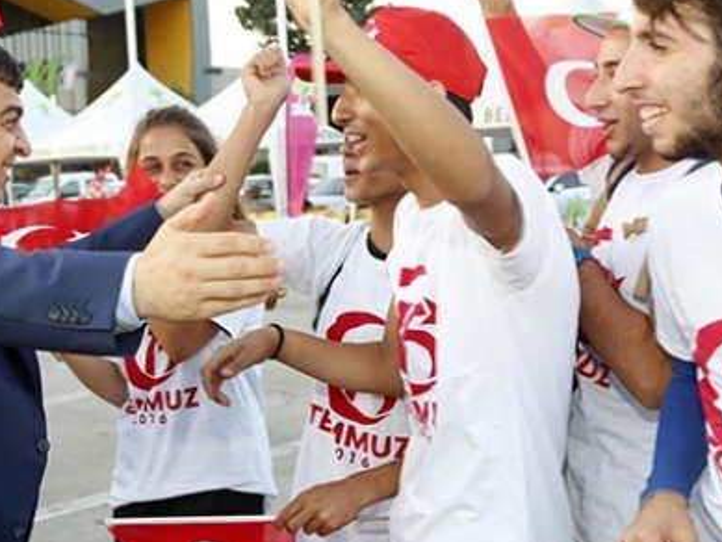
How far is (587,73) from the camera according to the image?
4051 millimetres

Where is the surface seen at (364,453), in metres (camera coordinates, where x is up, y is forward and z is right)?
(-0.44, 2.56, 0.01)

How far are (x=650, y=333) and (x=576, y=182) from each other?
841 inches

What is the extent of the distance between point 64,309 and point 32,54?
53.4 m

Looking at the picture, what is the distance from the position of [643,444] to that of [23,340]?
54.8 inches

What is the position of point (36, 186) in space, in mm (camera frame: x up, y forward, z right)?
(2612, 32880, -10051)

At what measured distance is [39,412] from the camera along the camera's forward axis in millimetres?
2223

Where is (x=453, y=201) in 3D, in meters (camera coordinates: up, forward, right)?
(0.11, 1.71, 0.15)

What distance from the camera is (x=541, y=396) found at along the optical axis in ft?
6.36

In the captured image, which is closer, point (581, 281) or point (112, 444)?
point (581, 281)

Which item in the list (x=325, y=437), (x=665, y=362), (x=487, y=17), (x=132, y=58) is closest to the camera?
(x=665, y=362)

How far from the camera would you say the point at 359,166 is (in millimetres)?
2384

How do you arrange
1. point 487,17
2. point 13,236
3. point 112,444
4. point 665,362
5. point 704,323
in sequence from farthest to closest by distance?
point 112,444, point 13,236, point 487,17, point 665,362, point 704,323

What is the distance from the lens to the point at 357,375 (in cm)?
246

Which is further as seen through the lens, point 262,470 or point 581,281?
point 262,470

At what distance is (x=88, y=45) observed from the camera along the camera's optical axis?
53.6 meters

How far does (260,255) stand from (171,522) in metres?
1.46

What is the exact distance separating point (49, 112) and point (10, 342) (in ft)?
57.6

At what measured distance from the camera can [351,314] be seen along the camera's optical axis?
2.64m

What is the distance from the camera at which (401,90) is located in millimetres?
1650

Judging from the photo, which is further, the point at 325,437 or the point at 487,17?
the point at 487,17

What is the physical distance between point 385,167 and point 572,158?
5.90 ft

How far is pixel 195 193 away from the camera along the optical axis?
2.63 m
